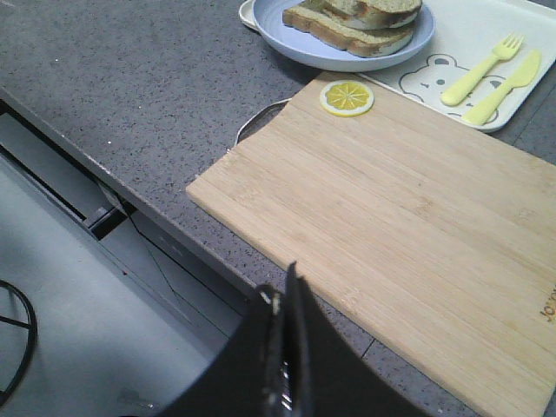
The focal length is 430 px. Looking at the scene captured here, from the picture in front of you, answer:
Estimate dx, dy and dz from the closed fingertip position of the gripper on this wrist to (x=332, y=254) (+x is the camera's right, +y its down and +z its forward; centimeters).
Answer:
(4.5, 1.5, 24.5)

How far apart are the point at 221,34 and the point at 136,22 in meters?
0.127

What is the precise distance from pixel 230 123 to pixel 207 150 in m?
0.046

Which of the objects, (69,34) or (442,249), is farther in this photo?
(69,34)

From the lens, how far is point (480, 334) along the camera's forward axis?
31.6cm

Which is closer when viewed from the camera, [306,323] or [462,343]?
[306,323]

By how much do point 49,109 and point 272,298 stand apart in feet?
1.632

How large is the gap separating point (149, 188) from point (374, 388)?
1.279 feet

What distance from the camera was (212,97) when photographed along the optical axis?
1.656 feet

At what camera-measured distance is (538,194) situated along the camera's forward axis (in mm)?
386

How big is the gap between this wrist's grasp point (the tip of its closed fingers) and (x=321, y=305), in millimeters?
246

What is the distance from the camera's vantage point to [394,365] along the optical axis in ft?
1.058

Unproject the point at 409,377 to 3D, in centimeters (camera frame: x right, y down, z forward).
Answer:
(9.9, 13.2, 31.7)

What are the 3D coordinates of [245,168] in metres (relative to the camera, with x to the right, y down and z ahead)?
(-0.029, -0.030, 0.418)

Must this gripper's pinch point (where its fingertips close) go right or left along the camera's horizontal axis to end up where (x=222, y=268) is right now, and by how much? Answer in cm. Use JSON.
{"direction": "left", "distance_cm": 5.0}

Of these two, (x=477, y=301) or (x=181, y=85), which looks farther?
(x=181, y=85)

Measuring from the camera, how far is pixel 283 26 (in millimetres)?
549

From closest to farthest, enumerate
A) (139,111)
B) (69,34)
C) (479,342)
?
(479,342)
(139,111)
(69,34)

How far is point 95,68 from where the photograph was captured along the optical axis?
1.796ft

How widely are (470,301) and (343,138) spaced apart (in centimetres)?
19.4

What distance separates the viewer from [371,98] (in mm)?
466

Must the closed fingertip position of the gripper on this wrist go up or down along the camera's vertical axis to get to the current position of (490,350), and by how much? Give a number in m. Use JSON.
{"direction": "down", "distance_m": 0.077}

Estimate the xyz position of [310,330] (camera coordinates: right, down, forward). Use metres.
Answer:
(0.007, 0.027, 0.087)

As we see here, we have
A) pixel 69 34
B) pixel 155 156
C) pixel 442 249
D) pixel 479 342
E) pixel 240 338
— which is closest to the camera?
pixel 240 338

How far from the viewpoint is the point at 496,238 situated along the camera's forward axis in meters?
0.362

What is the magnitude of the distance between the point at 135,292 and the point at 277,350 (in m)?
1.242

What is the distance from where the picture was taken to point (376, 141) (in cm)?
43.4
